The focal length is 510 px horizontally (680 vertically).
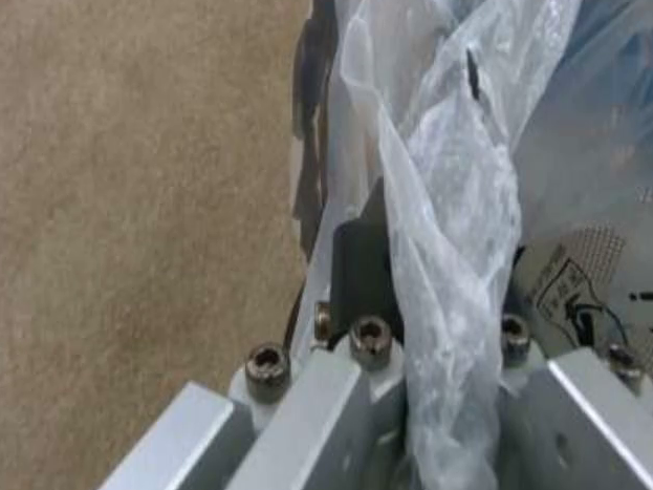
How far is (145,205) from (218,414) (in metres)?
0.369

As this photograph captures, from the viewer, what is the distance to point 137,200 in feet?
1.395

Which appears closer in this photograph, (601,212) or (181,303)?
(601,212)

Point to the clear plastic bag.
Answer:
[449, 254]

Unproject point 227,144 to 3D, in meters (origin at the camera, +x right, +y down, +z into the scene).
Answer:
(-0.084, -0.066, 0.448)

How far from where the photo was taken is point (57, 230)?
415mm

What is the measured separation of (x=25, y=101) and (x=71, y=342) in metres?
0.191

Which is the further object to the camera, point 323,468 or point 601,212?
point 601,212

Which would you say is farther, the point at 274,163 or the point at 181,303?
the point at 274,163

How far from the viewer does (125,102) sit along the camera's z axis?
465 millimetres

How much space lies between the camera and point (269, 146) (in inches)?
17.61

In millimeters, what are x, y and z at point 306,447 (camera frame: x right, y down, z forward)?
(-3, 22, 74)

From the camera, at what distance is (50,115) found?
459 mm

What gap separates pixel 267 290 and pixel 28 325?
17.2cm

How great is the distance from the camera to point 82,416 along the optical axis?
14.14 inches

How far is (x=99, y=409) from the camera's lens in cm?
36.1

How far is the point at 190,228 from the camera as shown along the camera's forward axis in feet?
1.363

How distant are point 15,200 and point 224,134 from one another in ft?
0.559
